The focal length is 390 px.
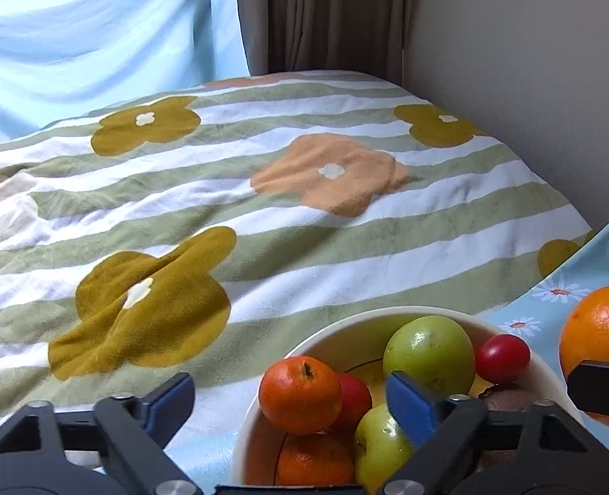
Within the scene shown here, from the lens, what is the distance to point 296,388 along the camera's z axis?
0.160m

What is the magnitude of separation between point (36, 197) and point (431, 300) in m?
0.742

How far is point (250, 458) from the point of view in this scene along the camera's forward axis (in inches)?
6.18

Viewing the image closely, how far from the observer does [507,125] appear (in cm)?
95.2

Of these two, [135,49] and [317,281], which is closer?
[317,281]

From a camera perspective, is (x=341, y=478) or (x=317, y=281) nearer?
(x=341, y=478)

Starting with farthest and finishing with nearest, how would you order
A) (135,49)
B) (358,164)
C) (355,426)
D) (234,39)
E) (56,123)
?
(234,39) → (135,49) → (56,123) → (358,164) → (355,426)

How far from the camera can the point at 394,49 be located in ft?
4.017

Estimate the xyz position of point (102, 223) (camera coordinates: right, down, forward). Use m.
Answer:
(-0.348, -0.049, 0.606)

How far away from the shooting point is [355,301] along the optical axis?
500 millimetres

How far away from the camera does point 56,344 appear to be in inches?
16.80

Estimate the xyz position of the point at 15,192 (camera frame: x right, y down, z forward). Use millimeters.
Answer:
(-606, -137, 648)

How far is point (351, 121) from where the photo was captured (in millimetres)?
881

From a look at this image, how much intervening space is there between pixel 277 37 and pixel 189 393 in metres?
1.318

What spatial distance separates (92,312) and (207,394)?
0.730 ft

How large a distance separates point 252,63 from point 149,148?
66.5 centimetres

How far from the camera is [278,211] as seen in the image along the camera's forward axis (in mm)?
606

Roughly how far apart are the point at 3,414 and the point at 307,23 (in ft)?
4.302

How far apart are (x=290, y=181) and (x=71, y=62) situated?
960mm

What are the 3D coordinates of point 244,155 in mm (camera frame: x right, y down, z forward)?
(-118, -184, 750)

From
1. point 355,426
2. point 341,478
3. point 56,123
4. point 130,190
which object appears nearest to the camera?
point 341,478

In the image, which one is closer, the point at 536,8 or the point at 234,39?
the point at 536,8

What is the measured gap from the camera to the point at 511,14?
30.95 inches
